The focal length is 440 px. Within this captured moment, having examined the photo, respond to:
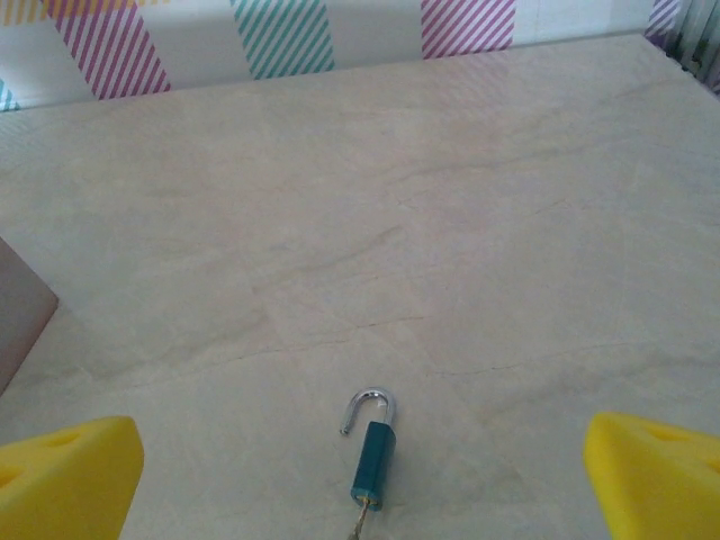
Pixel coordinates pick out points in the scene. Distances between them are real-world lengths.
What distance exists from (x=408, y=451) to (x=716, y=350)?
141 millimetres

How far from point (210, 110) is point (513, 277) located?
12.75 inches

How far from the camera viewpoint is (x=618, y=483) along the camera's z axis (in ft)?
0.271

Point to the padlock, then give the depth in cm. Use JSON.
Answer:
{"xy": [374, 452], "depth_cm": 15.9}

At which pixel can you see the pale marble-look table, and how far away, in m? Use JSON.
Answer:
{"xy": [450, 225], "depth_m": 0.265}

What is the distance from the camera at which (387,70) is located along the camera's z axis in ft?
1.396

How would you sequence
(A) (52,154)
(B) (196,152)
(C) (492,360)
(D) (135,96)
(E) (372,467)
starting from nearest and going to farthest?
(E) (372,467)
(C) (492,360)
(B) (196,152)
(A) (52,154)
(D) (135,96)

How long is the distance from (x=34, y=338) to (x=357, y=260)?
7.23 inches

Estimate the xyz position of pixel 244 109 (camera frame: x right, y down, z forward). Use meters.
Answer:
(-0.102, -0.150, 0.407)

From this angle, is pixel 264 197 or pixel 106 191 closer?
pixel 264 197

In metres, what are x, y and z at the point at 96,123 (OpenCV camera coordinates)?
(-0.253, -0.145, 0.429)

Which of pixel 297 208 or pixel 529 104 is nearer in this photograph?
pixel 297 208

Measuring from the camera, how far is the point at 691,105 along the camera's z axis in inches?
12.65

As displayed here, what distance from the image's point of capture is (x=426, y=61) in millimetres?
429

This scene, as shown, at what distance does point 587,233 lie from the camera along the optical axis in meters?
0.247

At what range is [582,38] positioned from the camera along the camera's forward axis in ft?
1.409

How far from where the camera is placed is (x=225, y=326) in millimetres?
233

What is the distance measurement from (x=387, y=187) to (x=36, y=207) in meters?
0.272

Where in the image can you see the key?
[359,525]

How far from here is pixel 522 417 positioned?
181 mm
